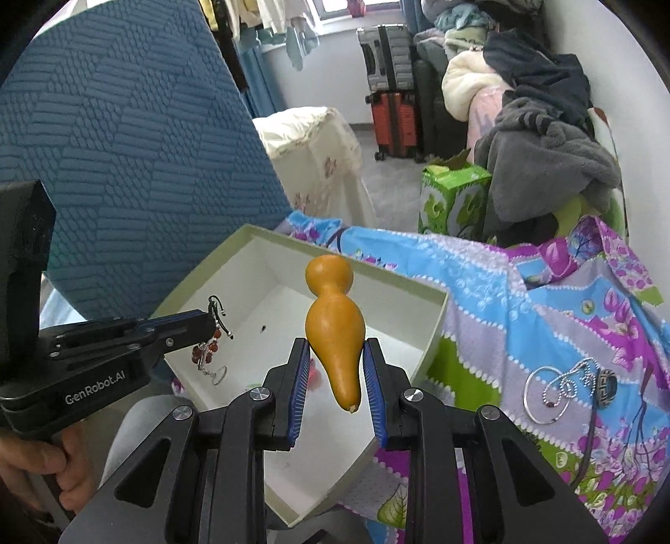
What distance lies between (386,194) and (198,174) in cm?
106.1

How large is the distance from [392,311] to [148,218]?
0.917 feet

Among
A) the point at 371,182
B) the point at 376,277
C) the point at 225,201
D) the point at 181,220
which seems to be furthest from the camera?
the point at 371,182

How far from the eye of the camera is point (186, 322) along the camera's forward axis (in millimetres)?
135

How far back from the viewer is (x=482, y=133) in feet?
2.150

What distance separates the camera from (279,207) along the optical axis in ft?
1.334

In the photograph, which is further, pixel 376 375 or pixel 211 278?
pixel 211 278

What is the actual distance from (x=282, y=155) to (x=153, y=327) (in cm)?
41.4

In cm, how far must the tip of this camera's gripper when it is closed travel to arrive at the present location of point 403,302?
9.4

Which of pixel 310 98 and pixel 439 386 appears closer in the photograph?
pixel 439 386

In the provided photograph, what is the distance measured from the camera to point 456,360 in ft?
0.727

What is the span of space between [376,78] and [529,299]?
4.402ft

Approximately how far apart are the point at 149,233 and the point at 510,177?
662mm

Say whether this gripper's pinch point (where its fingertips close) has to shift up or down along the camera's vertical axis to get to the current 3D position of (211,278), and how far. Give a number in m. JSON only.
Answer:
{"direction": "up", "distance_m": 0.037}

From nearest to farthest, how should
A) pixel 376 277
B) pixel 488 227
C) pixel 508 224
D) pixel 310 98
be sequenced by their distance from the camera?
1. pixel 376 277
2. pixel 508 224
3. pixel 488 227
4. pixel 310 98

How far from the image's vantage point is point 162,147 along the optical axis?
0.222 m

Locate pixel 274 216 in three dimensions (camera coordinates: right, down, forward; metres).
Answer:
(-0.094, -0.102, 0.403)

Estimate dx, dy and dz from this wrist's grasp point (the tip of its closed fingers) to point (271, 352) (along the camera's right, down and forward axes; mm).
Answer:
(-74, 50, 162)

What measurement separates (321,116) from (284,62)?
1.799 m

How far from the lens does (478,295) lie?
0.892 ft

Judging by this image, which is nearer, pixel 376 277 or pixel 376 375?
pixel 376 375

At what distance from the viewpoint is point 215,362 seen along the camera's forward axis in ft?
0.967

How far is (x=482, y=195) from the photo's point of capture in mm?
595

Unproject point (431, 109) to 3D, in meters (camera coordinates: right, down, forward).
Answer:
(0.484, -0.831, 0.989)

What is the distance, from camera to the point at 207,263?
0.265m

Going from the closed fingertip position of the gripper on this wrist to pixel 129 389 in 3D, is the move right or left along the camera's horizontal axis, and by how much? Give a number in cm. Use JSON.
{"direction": "left", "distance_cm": 8.0}

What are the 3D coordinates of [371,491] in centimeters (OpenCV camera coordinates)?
(3.4, 18.8, 16.7)
